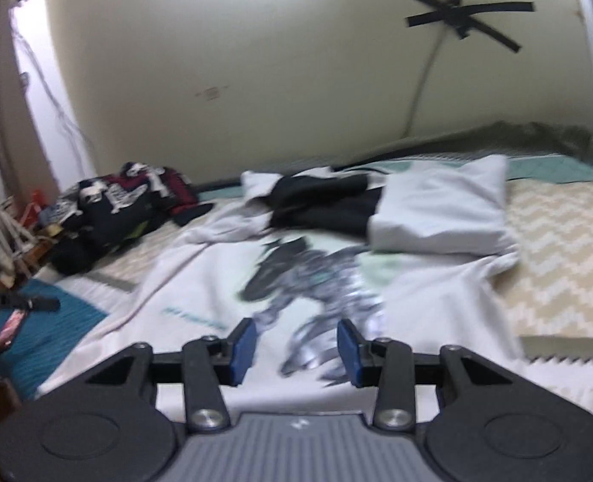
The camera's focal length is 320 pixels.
[INFO] range to the spot at pixel [546, 170]: 13 inches.
[INFO] range to the spot at pixel [313, 310]: 10 inches.
[INFO] range to the spot at pixel [355, 33]: 17 inches.
[INFO] range to the spot at pixel [162, 10]: 20 inches.
[INFO] range to the spot at pixel [82, 125]: 31 inches.
